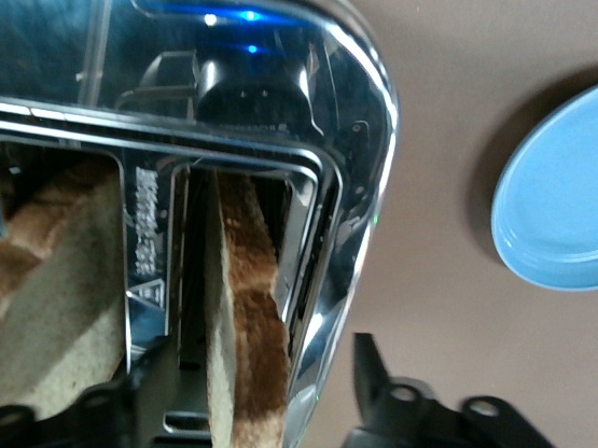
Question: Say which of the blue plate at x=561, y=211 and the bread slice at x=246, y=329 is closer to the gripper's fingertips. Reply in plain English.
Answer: Of the bread slice at x=246, y=329 and the blue plate, the fingertips are closer to the bread slice.

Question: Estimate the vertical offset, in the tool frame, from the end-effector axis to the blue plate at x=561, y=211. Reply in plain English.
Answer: For the arm to point straight at the blue plate at x=561, y=211, its up/down shift in the tool frame is 0.031 meters up.

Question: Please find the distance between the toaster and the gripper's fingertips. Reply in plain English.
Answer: The separation between the fingertips and the toaster measures 0.114 meters.

